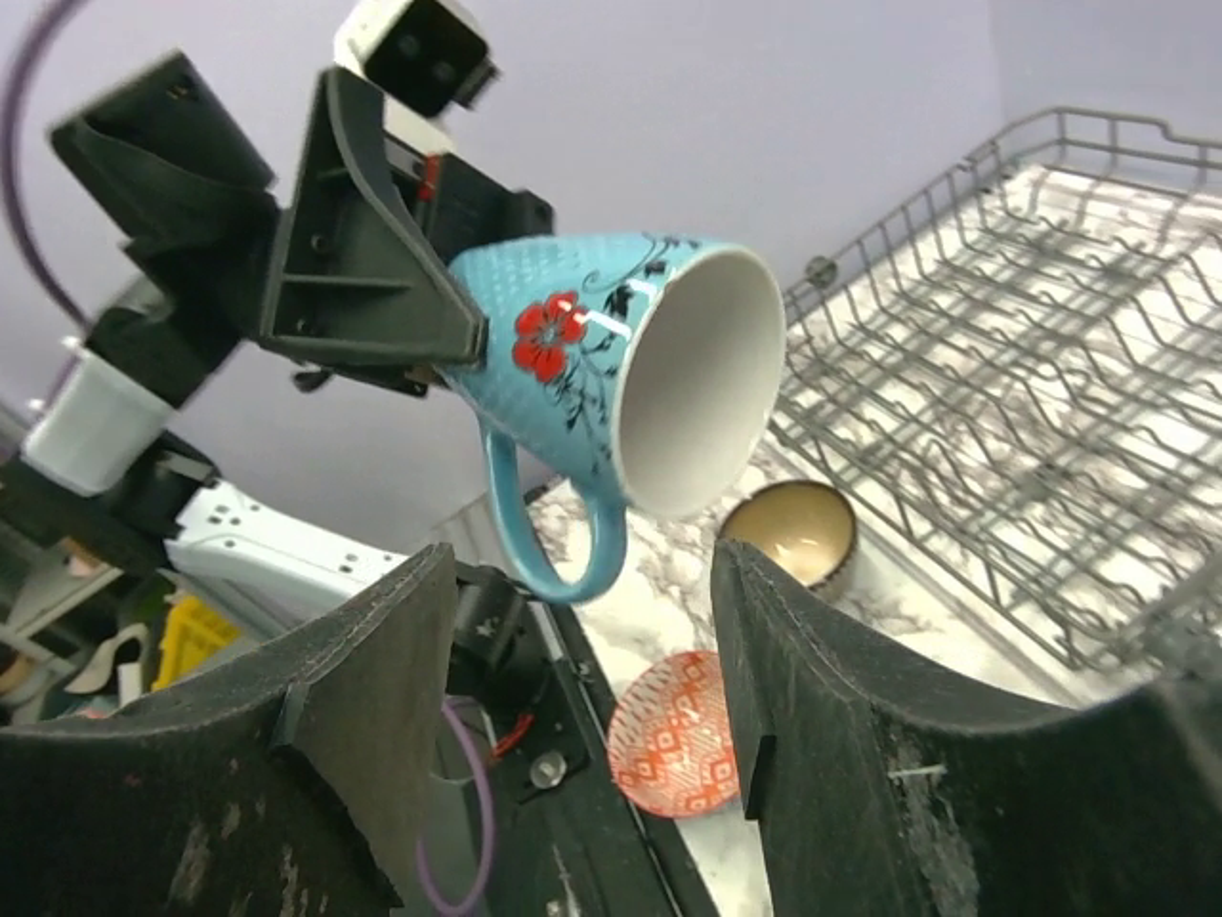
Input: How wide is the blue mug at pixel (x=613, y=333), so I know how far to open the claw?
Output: 9.4 cm.
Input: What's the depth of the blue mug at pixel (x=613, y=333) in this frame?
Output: 19.2 cm.
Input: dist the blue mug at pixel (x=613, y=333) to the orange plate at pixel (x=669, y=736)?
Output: 43.1 cm.
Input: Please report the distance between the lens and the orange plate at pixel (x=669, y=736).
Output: 55.2 cm.
